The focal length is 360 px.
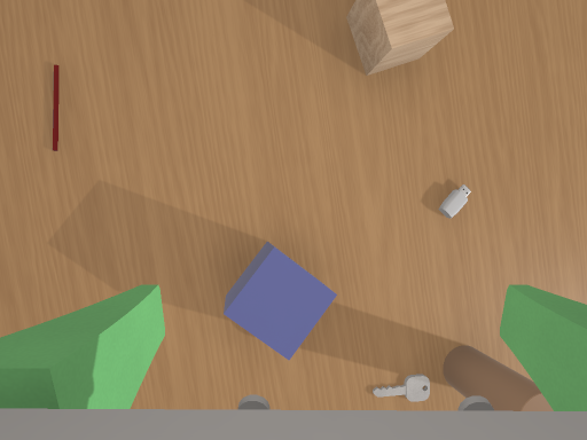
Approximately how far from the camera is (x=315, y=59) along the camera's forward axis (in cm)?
24.7

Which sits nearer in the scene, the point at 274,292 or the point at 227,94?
the point at 274,292

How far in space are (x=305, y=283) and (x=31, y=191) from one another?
176mm

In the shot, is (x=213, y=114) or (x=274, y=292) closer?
(x=274, y=292)

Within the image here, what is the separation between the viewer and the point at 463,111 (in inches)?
10.44

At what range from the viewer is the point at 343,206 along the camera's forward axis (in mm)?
252

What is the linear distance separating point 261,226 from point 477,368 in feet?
0.557

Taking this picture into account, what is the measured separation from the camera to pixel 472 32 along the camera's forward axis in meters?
0.265

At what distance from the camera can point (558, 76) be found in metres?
0.277

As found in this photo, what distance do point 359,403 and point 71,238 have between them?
0.729ft

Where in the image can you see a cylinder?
[492, 382]

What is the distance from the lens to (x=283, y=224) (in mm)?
246

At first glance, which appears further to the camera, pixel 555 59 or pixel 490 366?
pixel 555 59

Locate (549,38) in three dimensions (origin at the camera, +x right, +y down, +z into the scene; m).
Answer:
(0.195, -0.139, 0.275)

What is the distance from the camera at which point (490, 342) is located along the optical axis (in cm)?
27.2

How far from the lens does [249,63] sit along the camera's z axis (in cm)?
24.0

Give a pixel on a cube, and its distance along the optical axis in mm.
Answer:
(278, 300), 200 mm

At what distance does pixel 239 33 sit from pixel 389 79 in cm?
10.8

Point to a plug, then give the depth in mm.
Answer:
[454, 202], 256 mm

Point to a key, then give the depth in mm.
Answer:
(408, 389), 258 mm

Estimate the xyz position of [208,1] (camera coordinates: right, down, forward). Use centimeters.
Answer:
(-5.6, -14.2, 23.6)
